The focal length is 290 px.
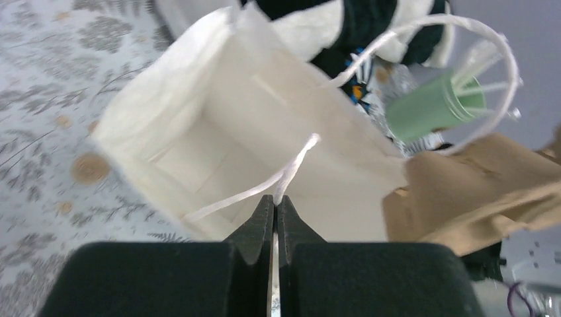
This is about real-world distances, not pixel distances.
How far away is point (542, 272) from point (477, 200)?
1.496 feet

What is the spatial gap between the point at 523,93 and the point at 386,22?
0.40 m

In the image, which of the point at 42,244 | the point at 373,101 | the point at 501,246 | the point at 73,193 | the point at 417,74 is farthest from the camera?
the point at 417,74

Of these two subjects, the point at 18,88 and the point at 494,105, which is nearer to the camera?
the point at 18,88

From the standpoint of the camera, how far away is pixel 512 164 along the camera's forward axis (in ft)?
0.42

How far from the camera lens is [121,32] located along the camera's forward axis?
41.6 centimetres

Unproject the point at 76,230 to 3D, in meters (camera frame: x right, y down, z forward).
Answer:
(-0.244, 0.082, 0.334)

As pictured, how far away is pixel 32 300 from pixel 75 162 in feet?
0.51

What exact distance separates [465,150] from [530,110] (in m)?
0.68

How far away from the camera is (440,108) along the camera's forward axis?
53.7 cm

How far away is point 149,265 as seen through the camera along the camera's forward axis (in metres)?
0.03

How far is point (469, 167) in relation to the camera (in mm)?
136

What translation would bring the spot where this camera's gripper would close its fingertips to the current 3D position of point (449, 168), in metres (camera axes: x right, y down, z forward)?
(0.084, -0.016, -0.012)

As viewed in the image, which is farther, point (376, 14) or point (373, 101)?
point (373, 101)

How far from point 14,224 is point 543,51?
93.0 centimetres

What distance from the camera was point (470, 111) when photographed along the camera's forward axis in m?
0.52

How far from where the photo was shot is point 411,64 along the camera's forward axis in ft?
2.25

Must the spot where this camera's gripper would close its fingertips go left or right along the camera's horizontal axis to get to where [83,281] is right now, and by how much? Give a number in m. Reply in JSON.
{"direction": "left", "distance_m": 0.020}

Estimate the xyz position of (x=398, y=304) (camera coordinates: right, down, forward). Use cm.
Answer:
(1.2, 1.5, 3.0)

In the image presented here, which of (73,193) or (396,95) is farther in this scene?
(396,95)

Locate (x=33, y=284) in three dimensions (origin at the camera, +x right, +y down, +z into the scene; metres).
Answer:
(-0.270, 0.133, 0.306)

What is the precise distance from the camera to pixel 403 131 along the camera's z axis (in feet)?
2.05

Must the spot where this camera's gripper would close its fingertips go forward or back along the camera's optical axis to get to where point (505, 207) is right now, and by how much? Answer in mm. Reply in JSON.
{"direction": "back", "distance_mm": 34}

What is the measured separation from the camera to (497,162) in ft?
0.43

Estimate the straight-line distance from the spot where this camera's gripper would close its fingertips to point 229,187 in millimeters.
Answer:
229

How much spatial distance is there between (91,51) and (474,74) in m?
0.62

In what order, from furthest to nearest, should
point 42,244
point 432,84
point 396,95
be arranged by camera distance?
point 396,95
point 432,84
point 42,244
